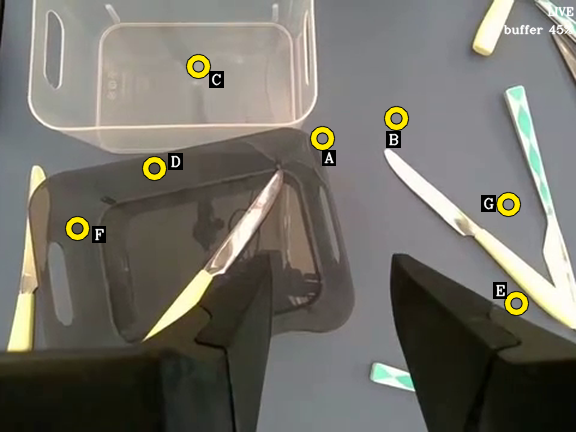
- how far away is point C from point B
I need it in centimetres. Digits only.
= 18.9
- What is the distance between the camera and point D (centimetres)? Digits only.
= 33.5
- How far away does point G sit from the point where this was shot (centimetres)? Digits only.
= 35.3
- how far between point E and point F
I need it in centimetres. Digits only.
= 38.5
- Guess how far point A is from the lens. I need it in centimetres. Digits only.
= 35.6
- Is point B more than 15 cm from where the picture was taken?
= Yes
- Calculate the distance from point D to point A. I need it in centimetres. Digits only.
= 15.0
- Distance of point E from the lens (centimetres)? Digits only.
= 34.2
